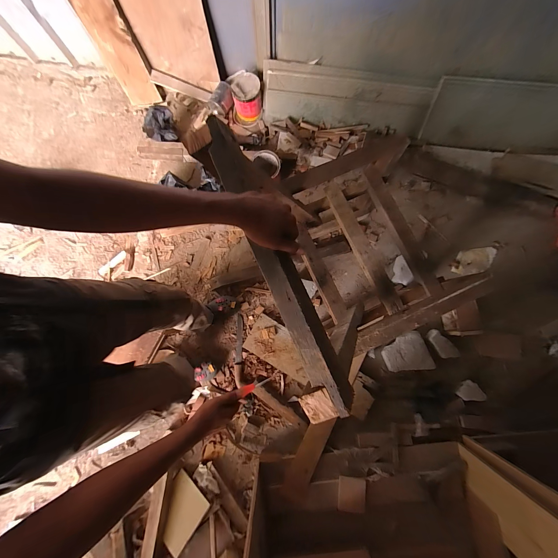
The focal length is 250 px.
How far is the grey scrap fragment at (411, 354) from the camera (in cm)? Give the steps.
Endpoints: (386, 367), (427, 347)
Actual size ≈ 21.6 cm
Apparent size = √((427 - 386)² + (367 - 347)²) = 46 px
Distance from the camera = focal length × actual size / apparent size = 250 × 21.6 / 46 = 117.4 cm
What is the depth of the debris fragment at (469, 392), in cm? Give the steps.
Endpoints: (455, 393), (485, 393)
Actual size ≈ 14.1 cm
Apparent size = 485 - 455 = 30 px
Distance from the camera = focal length × actual size / apparent size = 250 × 14.1 / 30 = 117.5 cm
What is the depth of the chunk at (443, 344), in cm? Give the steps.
Endpoints: (431, 329), (453, 358)
Actual size ≈ 17.4 cm
Apparent size = √((453 - 431)² + (358 - 329)²) = 36 px
Distance from the camera = focal length × actual size / apparent size = 250 × 17.4 / 36 = 120.8 cm
